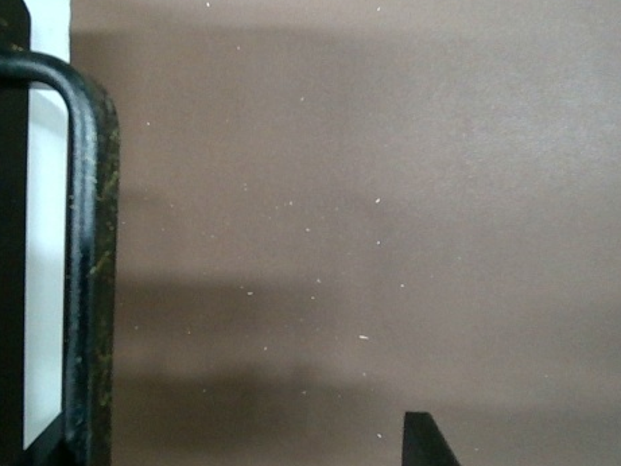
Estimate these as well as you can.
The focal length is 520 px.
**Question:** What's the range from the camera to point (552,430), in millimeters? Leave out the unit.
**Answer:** 263

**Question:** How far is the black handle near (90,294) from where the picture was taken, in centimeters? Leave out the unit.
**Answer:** 11.5

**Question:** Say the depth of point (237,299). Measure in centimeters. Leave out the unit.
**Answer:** 27.7

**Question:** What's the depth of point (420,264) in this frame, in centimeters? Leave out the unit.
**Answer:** 26.7

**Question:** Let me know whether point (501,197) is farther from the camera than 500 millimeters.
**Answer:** no

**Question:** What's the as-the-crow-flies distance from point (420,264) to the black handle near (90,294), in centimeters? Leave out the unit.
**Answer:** 18.5

